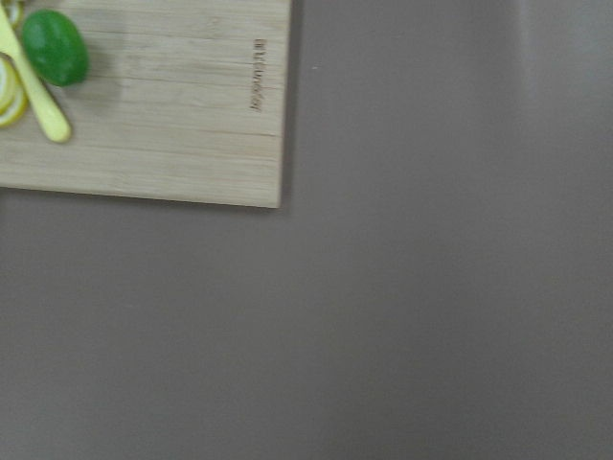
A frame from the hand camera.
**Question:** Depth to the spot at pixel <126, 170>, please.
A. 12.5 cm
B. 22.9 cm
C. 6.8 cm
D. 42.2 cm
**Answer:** D. 42.2 cm

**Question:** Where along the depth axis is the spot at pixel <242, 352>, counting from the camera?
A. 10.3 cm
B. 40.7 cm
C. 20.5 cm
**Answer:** B. 40.7 cm

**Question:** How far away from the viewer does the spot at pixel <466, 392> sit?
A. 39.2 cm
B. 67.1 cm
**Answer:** A. 39.2 cm

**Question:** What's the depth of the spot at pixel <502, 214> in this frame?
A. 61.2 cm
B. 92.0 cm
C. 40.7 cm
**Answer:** C. 40.7 cm

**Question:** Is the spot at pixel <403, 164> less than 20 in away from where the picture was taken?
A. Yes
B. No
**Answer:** A. Yes

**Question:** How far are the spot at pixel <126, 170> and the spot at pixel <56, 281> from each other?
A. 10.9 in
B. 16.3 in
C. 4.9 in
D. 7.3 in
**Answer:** C. 4.9 in

